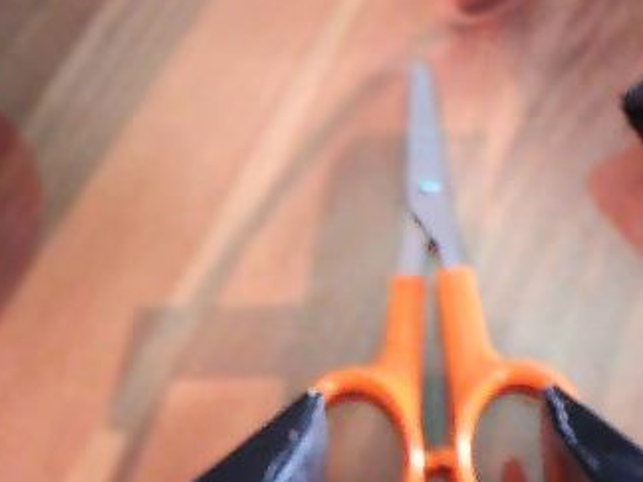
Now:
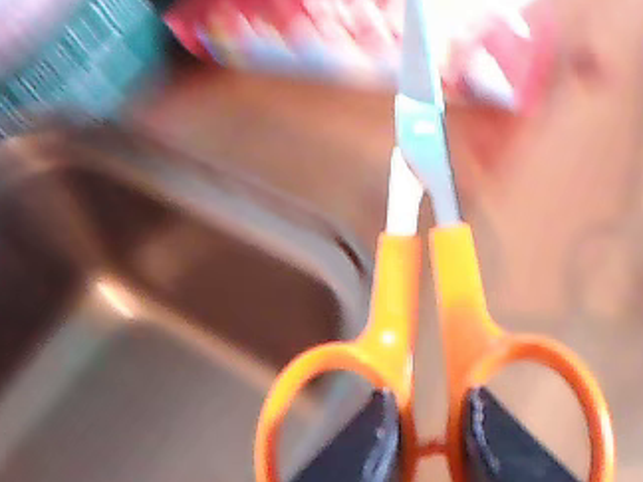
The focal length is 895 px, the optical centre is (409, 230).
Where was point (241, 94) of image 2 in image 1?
out of view
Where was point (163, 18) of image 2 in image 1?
out of view
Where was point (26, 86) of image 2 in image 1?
out of view
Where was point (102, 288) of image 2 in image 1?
out of view
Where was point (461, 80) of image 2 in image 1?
out of view
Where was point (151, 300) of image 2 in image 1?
out of view
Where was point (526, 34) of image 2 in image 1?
out of view
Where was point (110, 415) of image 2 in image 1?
out of view
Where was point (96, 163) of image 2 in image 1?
out of view
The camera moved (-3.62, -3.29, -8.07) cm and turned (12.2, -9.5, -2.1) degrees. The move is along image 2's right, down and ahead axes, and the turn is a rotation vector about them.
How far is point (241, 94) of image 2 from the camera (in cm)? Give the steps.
Match in image 1: out of view, so can't triangulate
Depth ~ 37.0 cm
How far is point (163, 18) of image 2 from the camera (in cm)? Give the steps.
Match in image 1: out of view, so can't triangulate
Depth ~ 36.9 cm
